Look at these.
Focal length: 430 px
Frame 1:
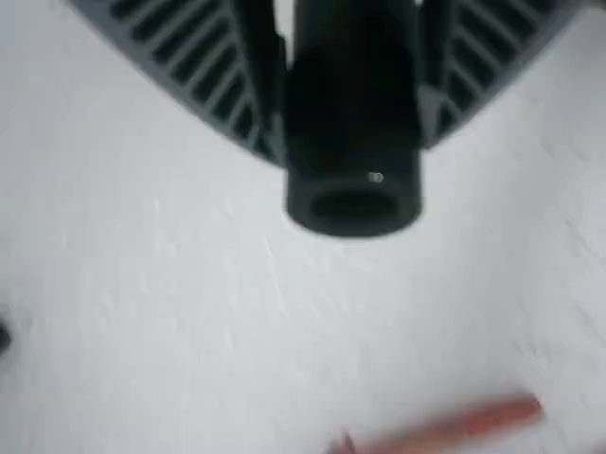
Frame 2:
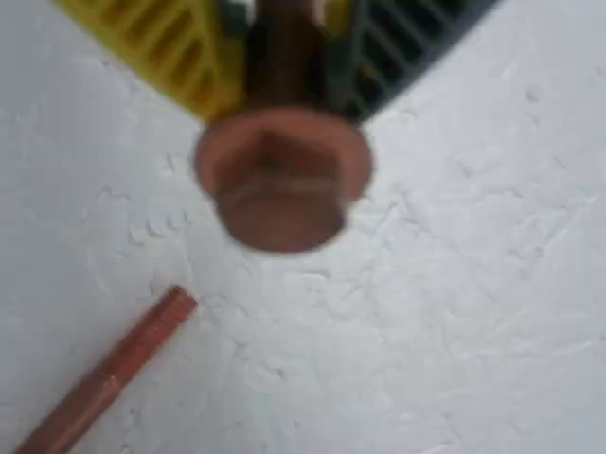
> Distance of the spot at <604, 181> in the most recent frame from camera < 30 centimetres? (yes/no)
yes
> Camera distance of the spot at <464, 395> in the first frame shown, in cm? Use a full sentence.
Measured from the camera, the spot at <464, 395> in the first frame shown is 27.5 centimetres away.
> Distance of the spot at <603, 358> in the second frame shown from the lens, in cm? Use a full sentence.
The z-distance from the camera to the spot at <603, 358> in the second frame shown is 20.7 centimetres.
